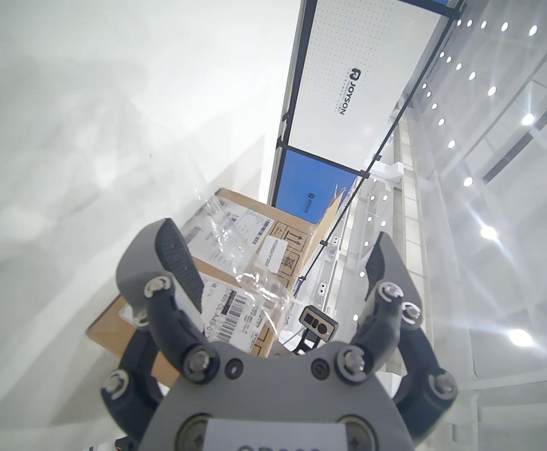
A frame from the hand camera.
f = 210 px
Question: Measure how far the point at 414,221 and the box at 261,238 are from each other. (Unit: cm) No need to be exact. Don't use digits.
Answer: seven hundred forty-seven centimetres

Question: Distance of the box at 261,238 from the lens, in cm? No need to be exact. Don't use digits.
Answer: twenty-seven centimetres

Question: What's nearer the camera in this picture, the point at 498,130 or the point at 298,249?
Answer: the point at 298,249

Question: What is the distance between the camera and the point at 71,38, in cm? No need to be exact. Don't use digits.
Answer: nine centimetres

